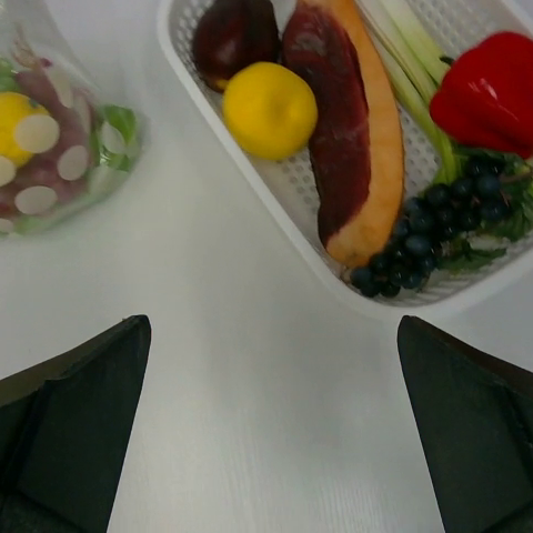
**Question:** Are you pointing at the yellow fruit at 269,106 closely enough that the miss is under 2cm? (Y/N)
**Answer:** N

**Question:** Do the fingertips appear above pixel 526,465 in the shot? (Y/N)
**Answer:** Y.

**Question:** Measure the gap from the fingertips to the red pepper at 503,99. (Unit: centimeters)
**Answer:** That's about 25.9cm.

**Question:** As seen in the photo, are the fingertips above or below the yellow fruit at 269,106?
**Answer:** In the photo, the fingertips are below the yellow fruit at 269,106.

